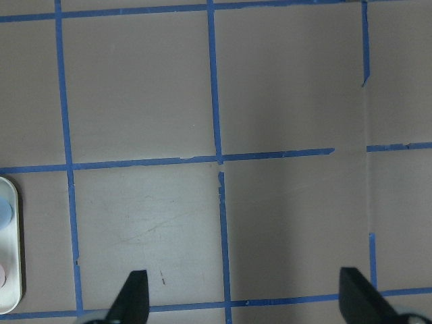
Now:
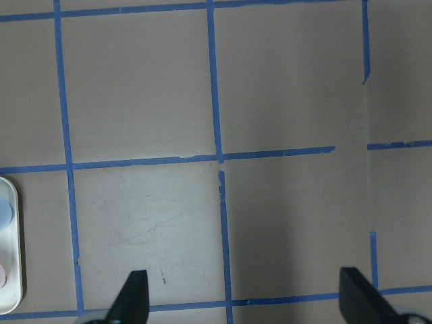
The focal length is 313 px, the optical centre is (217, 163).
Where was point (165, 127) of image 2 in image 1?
[165, 128]
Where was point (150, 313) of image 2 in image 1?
[150, 313]
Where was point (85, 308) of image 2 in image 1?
[84, 308]
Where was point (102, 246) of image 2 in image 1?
[102, 246]
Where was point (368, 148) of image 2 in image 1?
[368, 149]
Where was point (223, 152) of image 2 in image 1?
[222, 153]
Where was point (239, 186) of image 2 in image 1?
[238, 187]
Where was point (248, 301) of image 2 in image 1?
[247, 302]
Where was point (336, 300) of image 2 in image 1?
[336, 300]
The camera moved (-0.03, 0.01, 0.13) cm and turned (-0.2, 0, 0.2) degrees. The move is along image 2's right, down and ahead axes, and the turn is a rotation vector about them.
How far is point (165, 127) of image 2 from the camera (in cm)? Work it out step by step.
In image 1: (165, 128)
Lens distortion: small
Corrected for the turn = (165, 128) rotated by (0.2, 0, -0.2) degrees = (165, 127)
Disparity in x = 165 - 165 = 0 px, too small to triangulate
Estimated depth ≈ 50.1 cm
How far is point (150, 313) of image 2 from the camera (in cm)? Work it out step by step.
In image 1: (150, 313)
Lens distortion: small
Corrected for the turn = (150, 313) rotated by (0.2, 0, -0.2) degrees = (151, 312)
Disparity in x = 151 - 150 = 1 px, too small to triangulate
Estimated depth ≈ 51.3 cm
